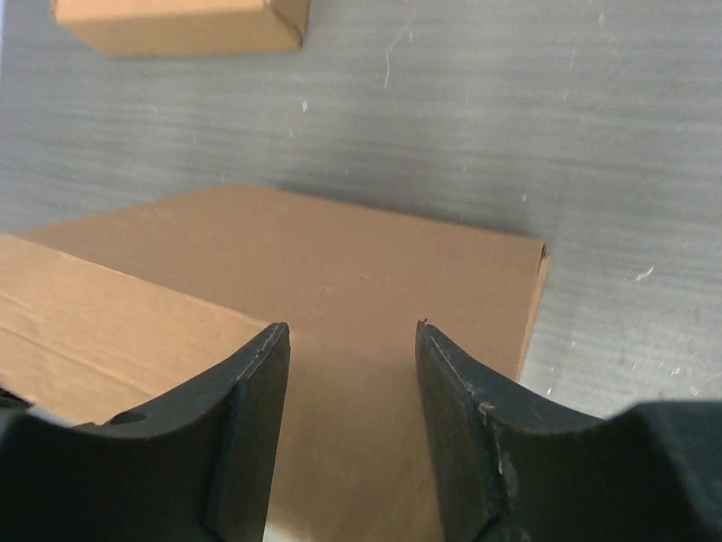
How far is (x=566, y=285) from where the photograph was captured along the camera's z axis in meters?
0.34

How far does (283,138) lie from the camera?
1.391ft

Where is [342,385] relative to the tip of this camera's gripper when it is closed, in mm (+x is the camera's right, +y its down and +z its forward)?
(-2, 20, 6)

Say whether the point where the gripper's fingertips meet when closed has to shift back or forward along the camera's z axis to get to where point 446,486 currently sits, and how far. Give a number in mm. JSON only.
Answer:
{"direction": "back", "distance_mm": 52}

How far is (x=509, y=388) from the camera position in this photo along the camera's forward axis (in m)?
0.09

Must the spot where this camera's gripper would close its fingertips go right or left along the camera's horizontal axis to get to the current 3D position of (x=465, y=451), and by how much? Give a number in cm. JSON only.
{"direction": "right", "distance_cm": 2.2}

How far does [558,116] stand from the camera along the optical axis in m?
0.34

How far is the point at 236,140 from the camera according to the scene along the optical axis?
44.4cm

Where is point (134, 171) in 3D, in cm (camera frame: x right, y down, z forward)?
(-24.8, -11.8, 49.6)

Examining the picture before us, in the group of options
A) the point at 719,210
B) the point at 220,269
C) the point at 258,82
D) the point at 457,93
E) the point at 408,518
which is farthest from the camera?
the point at 258,82

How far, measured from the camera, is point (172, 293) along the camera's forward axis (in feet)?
0.63

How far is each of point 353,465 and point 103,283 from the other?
14.5cm

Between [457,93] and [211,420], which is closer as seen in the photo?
[211,420]

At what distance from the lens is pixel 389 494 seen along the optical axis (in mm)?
127

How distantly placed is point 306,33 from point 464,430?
422 millimetres

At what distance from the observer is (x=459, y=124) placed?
36.3 centimetres

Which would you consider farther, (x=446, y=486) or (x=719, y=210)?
(x=719, y=210)

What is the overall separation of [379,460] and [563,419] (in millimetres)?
78

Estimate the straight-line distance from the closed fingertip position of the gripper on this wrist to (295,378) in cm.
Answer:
2.9

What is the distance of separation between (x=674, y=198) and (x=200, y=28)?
1.378 feet

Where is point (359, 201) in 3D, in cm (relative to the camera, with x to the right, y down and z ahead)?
(0.4, -6.7, 39.8)

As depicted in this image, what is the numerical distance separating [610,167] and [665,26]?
0.10 m

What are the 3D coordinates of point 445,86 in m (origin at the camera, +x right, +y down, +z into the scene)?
(0.075, -0.158, 0.366)

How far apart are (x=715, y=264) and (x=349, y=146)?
294 millimetres

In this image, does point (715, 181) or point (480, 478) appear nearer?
point (480, 478)

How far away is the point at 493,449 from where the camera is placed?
0.209 feet

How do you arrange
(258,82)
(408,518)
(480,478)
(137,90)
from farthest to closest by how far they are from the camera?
(137,90) → (258,82) → (408,518) → (480,478)
